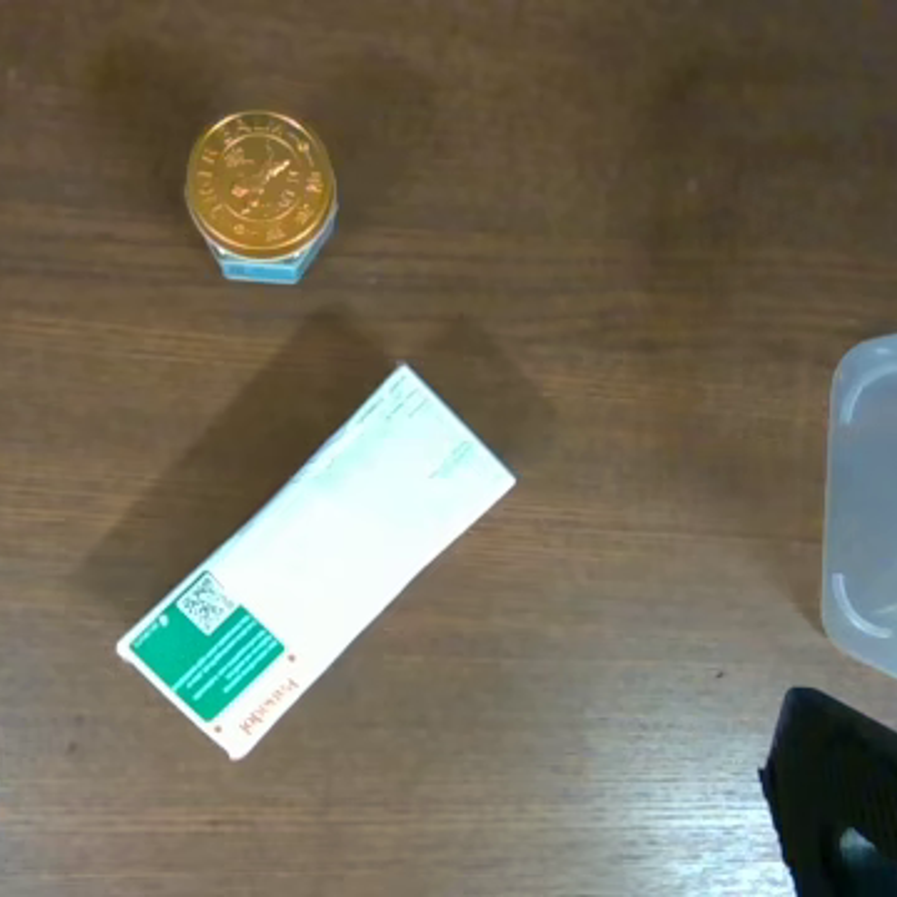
The breadth of the gold lid located at (260, 183) is about 3.9 cm.
The estimated depth of the gold lid located at (260, 183) from the camera is 21.7 cm.
